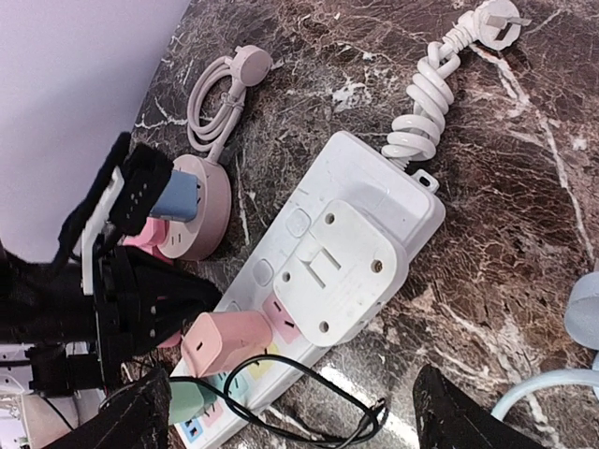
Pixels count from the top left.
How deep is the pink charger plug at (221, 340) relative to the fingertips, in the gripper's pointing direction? 5.8 centimetres
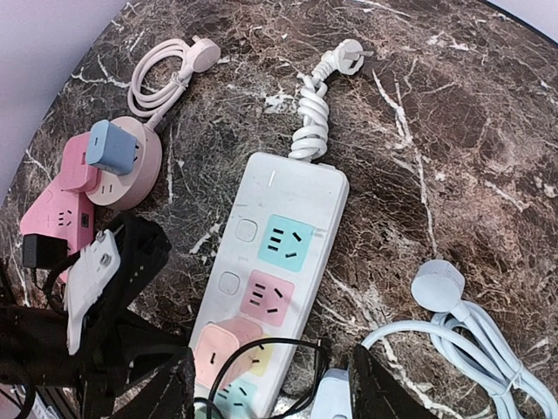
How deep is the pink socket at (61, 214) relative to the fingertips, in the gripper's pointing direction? 19.6 centimetres
